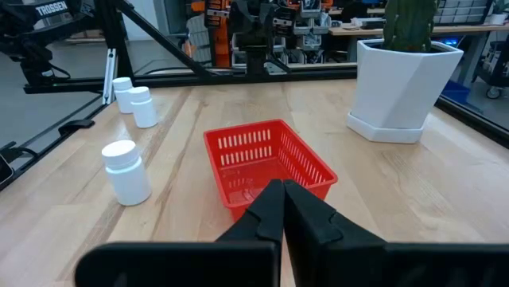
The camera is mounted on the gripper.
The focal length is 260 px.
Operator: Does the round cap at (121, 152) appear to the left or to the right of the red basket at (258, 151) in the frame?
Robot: Left
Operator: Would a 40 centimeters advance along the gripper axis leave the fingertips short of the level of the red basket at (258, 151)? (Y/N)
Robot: N
